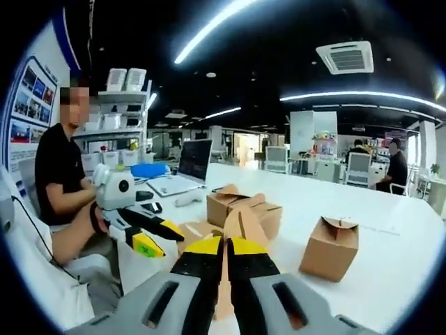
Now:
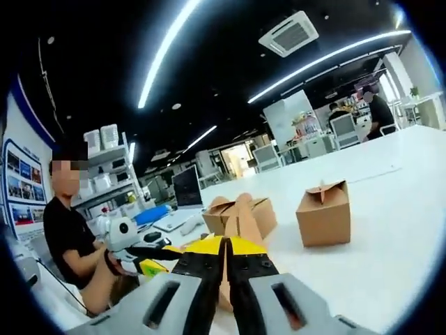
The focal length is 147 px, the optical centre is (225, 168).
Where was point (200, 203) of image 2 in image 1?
[202, 178]
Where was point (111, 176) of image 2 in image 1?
[122, 118]
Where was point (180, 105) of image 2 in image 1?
[215, 75]
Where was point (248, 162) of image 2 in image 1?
[255, 154]
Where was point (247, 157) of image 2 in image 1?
[256, 149]
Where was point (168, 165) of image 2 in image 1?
[180, 126]
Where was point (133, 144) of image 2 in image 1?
[155, 94]
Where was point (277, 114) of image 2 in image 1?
[301, 122]
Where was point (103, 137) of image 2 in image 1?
[128, 78]
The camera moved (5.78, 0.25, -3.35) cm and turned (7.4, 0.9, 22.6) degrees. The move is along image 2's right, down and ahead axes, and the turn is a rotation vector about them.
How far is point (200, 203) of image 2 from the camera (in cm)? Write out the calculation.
In image 1: (202, 178)
Lens distortion: small
With the camera's turn undone = (202, 178) rotated by (-7.4, -0.9, -22.6) degrees = (209, 206)
Disparity in x = 209 - 200 = 9 px, too small to triangulate
Estimated depth ≈ 79.2 cm
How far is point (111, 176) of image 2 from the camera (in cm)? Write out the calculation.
In image 1: (122, 118)
Lens distortion: too large to triangulate
Estimated depth ≈ 263.1 cm
